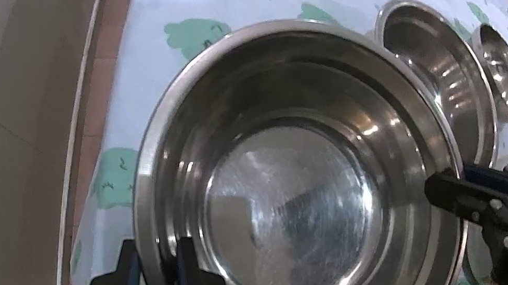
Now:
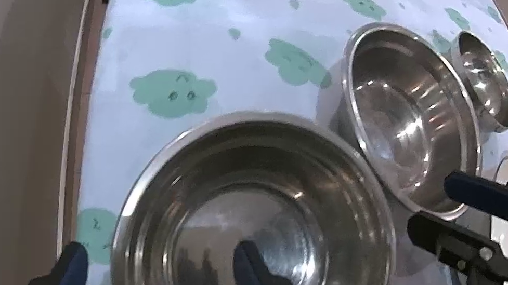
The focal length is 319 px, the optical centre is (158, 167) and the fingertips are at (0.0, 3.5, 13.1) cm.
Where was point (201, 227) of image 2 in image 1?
[239, 169]
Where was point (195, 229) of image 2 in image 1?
[231, 173]
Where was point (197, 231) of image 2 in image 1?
[234, 175]
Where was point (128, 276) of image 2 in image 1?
[155, 222]
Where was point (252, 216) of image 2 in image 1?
[297, 157]
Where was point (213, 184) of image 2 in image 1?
[251, 117]
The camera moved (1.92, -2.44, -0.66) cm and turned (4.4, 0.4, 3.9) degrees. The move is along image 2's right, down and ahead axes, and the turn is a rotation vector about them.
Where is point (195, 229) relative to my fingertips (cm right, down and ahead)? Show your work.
In image 1: (231, 173)
Lens distortion: small
Corrected for the turn = (231, 173) rotated by (-4.4, -0.4, -3.9) degrees = (230, 193)
Shift in y = 193 - 229 = -36 px
Pixels from centre = 193 - 167 = 26 px
Depth = (focal length * move down - pixels from centre * move ahead) / shift = (319 * (-2.44) - 26 * (-0.66)) / (-36) = (-778.36 - (-17.16)) / (-36) = -761.2 / (-36) = 21.1 cm
Right of the camera = (x - centre x) * depth / focal length = (195 - 158) * 21.1 / 319 = 2.4 cm
Down from the camera = (y - centre y) * depth / focal length = (229 - 167) * 21.1 / 319 = 4.1 cm
Offset = (right, down, depth) - fingertips = (2.4, 4.1, 21.1) - (0.0, 3.5, 13.1) = (2.4, 0.6, 8.0) cm
Would the fingertips close on that exact spot? no
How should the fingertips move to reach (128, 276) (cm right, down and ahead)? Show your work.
In image 1: (155, 222)
Lens distortion: too large to triangulate
Depth ≈ 16.2 cm
Right of the camera ≈ -1.6 cm
Down from the camera ≈ 5.8 cm
Offset = (right, down, depth) - fingertips = (-1.6, 5.8, 16.2) - (0.0, 3.5, 13.1) = (-1.6, 2.3, 3.1) cm
Would the fingertips close on that exact spot? no
